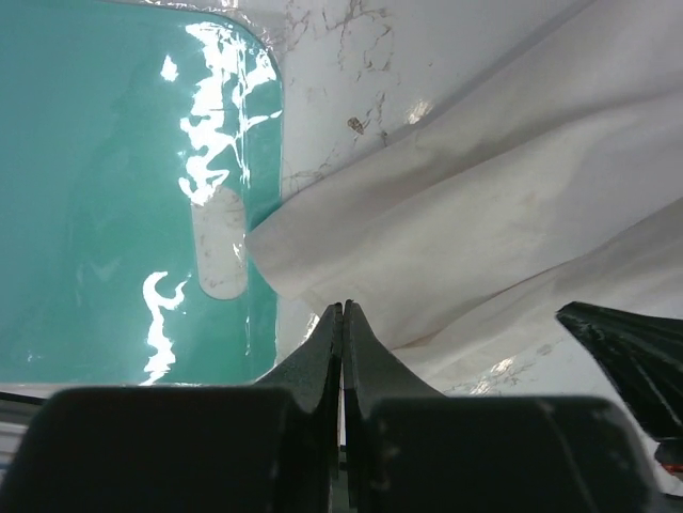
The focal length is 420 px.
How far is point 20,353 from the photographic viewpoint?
0.292 m

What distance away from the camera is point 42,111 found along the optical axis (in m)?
0.203

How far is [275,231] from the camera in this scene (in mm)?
249

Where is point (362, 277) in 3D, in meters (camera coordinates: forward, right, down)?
(0.279, 0.010, 0.013)

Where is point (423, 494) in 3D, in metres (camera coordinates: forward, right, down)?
(0.029, 0.005, 0.016)

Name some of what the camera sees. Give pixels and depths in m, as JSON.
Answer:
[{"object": "cloth", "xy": [376, 263], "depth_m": 0.271}]

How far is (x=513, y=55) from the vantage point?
207 mm

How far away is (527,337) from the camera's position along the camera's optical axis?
1.028ft

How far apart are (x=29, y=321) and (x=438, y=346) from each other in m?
0.282

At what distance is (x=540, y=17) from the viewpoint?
0.652ft

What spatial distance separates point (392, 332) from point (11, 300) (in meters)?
0.254

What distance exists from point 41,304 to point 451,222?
0.884 feet

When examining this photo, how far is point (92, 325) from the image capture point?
0.931 feet

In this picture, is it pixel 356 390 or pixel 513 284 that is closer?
pixel 356 390

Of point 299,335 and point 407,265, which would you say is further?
point 299,335

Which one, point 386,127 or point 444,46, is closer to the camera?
point 444,46

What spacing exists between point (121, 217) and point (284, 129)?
4.29 inches

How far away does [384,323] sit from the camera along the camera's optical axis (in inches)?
11.95
